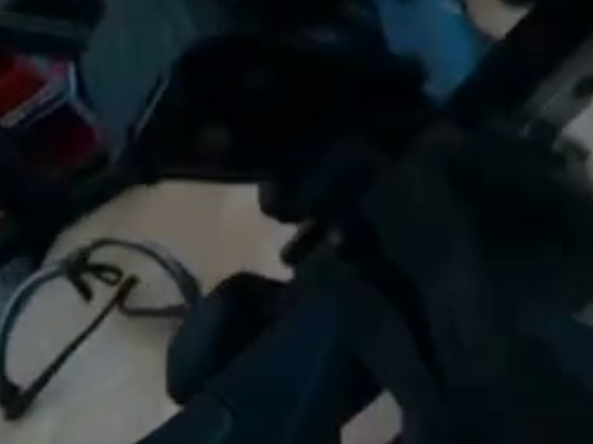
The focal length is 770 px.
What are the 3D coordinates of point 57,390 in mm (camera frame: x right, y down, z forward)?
(-132, 94, 436)

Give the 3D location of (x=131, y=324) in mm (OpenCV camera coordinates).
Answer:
(-92, 57, 438)

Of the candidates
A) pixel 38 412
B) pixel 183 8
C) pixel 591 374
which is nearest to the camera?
pixel 591 374

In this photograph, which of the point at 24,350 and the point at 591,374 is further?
the point at 24,350

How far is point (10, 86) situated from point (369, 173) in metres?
2.172

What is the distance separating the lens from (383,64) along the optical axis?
0.181 meters

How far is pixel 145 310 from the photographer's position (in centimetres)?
42.3

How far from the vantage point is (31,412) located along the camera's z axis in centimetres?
43.9

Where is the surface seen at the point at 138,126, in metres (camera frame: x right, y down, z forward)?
(-0.033, -0.020, 0.164)

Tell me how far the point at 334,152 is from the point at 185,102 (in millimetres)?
39

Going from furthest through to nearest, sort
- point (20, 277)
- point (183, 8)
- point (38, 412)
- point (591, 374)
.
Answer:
point (20, 277), point (38, 412), point (183, 8), point (591, 374)

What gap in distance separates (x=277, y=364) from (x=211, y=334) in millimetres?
140

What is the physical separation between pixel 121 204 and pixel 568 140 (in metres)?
0.462

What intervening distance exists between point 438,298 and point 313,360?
3.39 inches

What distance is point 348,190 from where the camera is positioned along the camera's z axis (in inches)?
7.07

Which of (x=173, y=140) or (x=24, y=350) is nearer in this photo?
(x=173, y=140)

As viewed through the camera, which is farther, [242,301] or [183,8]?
[242,301]

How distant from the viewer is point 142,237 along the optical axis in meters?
0.524

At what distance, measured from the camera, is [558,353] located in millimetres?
82

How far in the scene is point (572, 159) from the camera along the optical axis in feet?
0.582

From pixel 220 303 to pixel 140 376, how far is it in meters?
0.185

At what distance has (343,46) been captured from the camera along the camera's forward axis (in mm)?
173

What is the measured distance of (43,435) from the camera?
0.411 m
